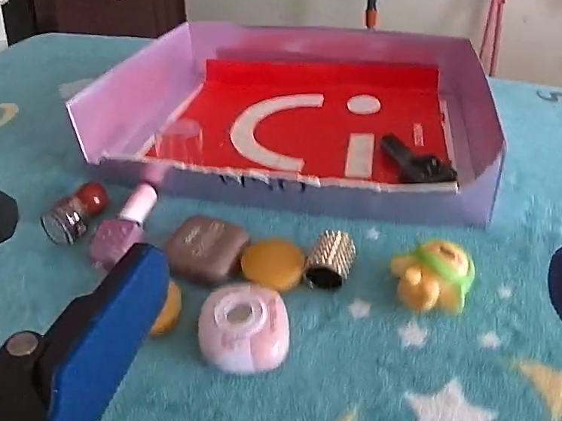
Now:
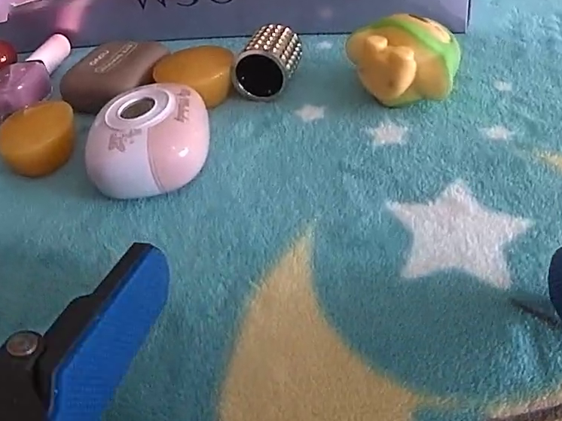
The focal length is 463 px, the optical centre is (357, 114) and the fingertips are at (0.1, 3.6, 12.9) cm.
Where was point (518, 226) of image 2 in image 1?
[487, 417]
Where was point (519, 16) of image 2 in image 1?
[534, 205]
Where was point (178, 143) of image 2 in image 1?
[270, 343]
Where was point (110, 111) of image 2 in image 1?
[217, 310]
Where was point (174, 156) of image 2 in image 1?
[267, 352]
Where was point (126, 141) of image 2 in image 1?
[234, 343]
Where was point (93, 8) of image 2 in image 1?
[179, 171]
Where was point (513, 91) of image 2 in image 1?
[511, 298]
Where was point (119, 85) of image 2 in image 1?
[214, 271]
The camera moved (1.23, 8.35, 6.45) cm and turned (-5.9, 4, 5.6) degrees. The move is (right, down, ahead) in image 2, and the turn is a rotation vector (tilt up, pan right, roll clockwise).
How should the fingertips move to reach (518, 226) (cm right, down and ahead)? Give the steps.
Match in image 1: (487, 417)
Lens distortion: too large to triangulate
Depth by eye ~ 13.1 cm
Right of the camera ~ 4.9 cm
Down from the camera ~ 3.4 cm
From the fingertips = (right, down, depth) - fingertips = (4.9, 3.4, 13.1) - (0.1, 3.6, 12.9) = (4.8, -0.2, 0.2) cm
Between the fingers? maybe
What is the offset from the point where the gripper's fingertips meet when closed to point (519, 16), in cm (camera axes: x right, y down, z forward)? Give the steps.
Match in image 1: (534, 205)
Lens distortion: too large to triangulate
Depth by eye ~ 27.6 cm
Right of the camera ~ 10.3 cm
Down from the camera ~ -6.3 cm
From the fingertips = (right, down, depth) - fingertips = (10.3, -6.3, 27.6) - (0.1, 3.6, 12.9) = (10.2, -9.9, 14.7) cm
Between the fingers? no
